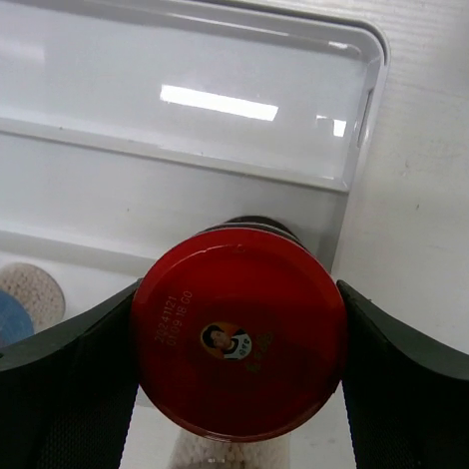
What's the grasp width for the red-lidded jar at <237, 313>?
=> 6.5 centimetres
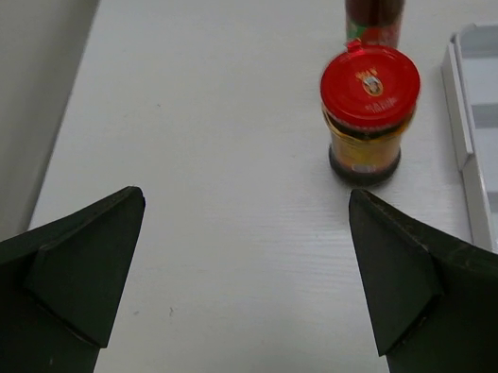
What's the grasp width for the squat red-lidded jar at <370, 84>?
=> 6.0 centimetres
